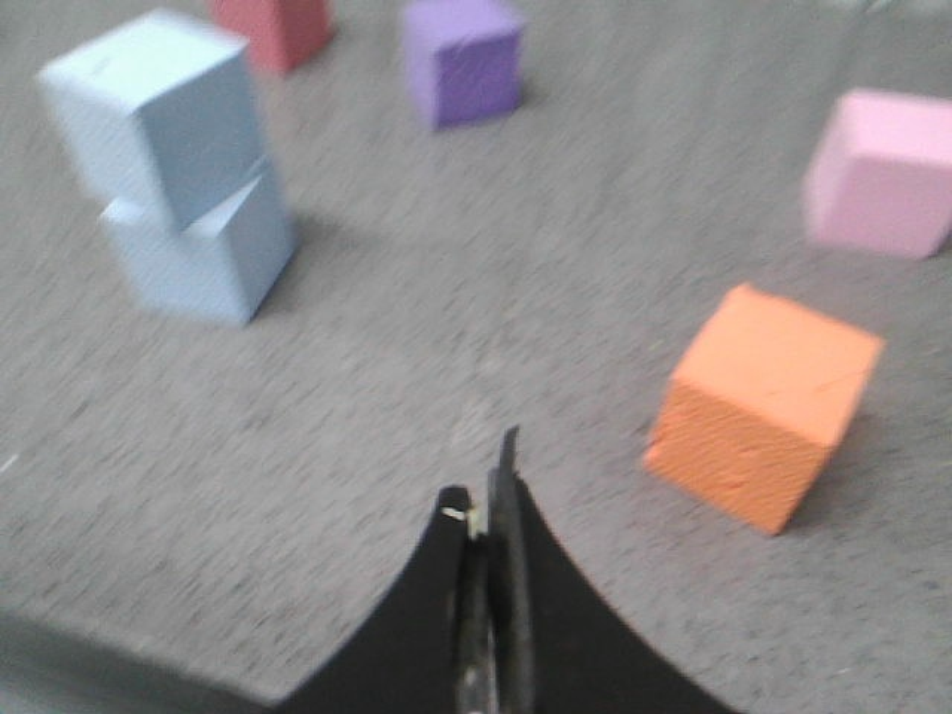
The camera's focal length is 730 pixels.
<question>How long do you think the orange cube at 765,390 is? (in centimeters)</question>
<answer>8.8</answer>
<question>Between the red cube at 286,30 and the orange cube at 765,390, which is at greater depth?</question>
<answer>red cube</answer>
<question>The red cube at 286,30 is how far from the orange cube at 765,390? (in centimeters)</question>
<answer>42.7</answer>
